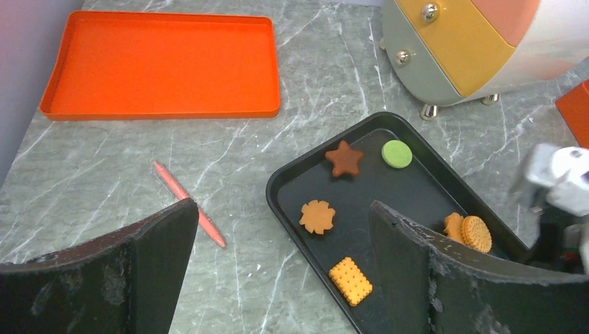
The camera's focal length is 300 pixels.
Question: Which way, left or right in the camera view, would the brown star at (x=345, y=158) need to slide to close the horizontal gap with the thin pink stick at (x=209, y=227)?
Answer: left

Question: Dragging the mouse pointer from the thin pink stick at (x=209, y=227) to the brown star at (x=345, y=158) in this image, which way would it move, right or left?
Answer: right

